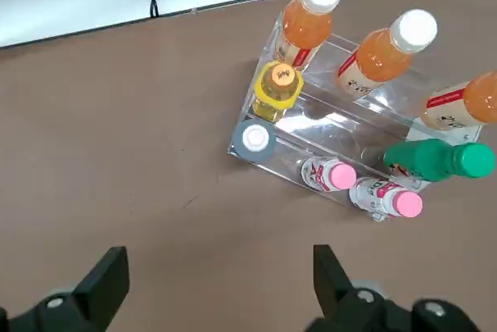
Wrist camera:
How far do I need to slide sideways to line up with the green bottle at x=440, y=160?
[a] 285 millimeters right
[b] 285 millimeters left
a
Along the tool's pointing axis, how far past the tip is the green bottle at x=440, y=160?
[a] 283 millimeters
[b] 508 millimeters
a
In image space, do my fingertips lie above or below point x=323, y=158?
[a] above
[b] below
b
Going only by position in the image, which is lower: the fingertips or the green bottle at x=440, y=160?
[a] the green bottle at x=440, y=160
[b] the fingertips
b
